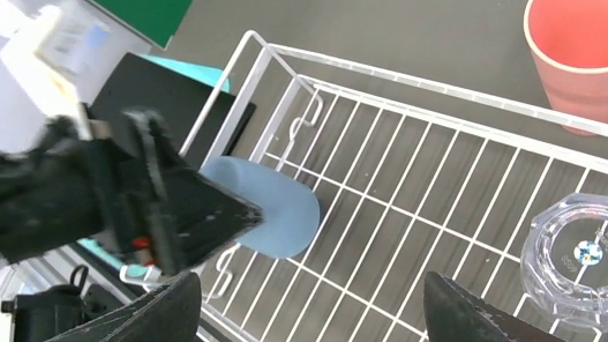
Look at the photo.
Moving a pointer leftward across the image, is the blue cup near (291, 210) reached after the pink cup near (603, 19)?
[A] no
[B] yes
[B] yes
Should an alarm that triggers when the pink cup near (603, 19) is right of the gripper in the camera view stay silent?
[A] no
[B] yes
[A] no
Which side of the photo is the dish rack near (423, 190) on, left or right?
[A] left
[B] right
[B] right
